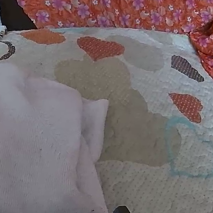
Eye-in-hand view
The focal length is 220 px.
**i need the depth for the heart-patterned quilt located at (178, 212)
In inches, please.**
7.4

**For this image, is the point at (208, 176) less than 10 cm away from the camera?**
no

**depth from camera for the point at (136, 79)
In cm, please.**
33.4

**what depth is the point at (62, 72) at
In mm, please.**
312

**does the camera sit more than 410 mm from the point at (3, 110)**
no

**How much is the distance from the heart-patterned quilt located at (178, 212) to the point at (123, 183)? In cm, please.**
6.5

